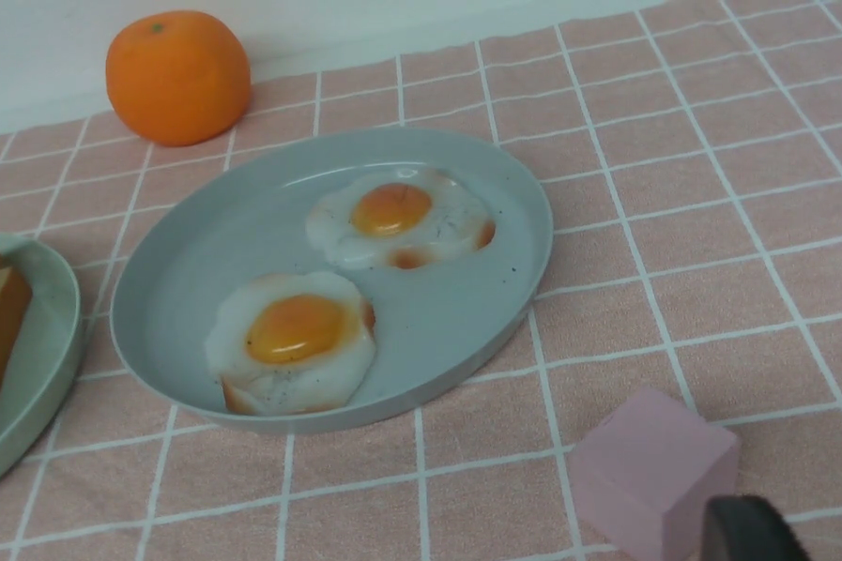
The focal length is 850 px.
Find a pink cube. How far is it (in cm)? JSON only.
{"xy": [653, 462], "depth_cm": 23.3}
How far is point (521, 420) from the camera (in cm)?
30.0
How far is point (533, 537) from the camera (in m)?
0.266
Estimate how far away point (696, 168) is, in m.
0.386
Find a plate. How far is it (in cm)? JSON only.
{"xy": [453, 303], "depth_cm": 34.7}
